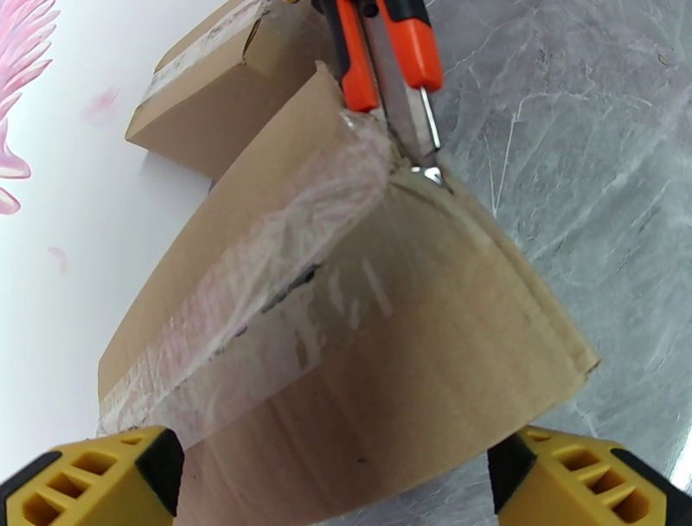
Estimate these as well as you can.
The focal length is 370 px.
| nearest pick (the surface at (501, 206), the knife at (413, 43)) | the knife at (413, 43) |
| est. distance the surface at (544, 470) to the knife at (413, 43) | 10.8 centimeters |
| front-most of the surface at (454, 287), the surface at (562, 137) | the surface at (454, 287) |
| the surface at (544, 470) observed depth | 6.2 centimeters |
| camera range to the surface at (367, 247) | 8.8 centimeters |
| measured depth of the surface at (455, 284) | 7.5 centimeters |
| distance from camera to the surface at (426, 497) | 21.4 centimeters |
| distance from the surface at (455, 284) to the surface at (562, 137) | 22.0 centimeters |
